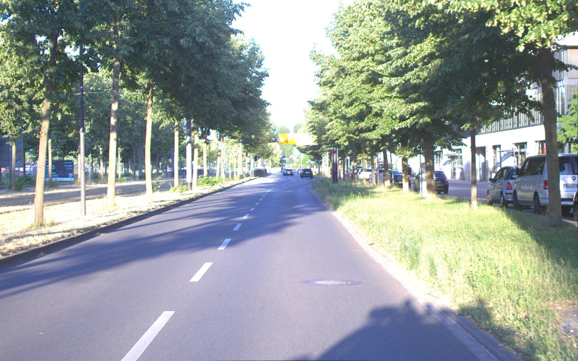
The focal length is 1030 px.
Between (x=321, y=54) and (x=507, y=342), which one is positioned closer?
(x=507, y=342)

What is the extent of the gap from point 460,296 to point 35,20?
44.4 feet

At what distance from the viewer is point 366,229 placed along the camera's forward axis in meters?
26.3

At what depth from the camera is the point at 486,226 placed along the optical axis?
83.2 ft

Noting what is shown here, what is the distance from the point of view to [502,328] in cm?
947

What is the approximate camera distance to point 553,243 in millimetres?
19957

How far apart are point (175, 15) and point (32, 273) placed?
19493mm

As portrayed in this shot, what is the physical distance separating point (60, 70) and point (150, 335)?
15.4 metres

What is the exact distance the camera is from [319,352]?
8564mm

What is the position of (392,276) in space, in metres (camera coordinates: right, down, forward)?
(1.56, 1.46, 15.22)

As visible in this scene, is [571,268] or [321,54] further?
[321,54]

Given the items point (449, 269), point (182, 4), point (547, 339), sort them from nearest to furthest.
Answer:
point (547, 339) < point (449, 269) < point (182, 4)

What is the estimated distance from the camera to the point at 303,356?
27.7 ft

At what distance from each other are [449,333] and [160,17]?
27.7m

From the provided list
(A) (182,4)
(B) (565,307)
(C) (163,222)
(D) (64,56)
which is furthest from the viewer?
(A) (182,4)

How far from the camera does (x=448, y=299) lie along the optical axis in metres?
12.0

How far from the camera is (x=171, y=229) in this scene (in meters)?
25.7

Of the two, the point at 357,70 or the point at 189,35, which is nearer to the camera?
the point at 189,35

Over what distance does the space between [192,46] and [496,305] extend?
77.1 ft

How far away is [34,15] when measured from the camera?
72.0 ft

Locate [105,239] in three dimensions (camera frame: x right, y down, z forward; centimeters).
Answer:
(-385, 132, 2189)

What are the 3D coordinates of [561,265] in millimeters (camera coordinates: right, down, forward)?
(4269, 1366, 16062)

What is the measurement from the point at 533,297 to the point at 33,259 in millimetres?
9155
